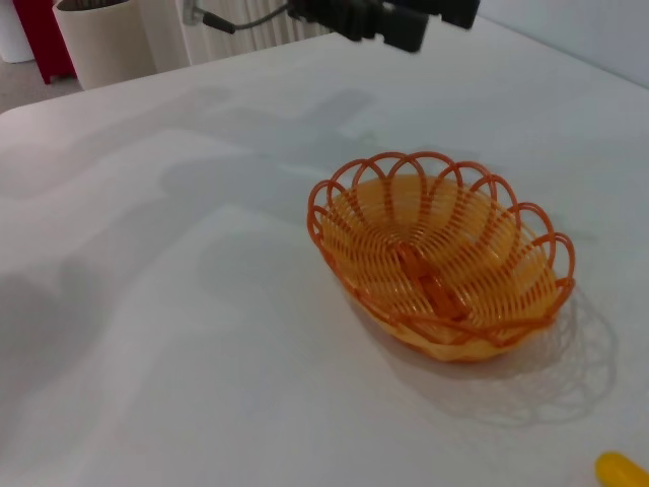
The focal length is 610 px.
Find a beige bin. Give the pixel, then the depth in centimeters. (101,41), 189.4 centimetres
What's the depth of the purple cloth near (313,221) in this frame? not in the image
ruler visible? no
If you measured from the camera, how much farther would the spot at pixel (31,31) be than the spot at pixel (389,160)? 202.6 centimetres
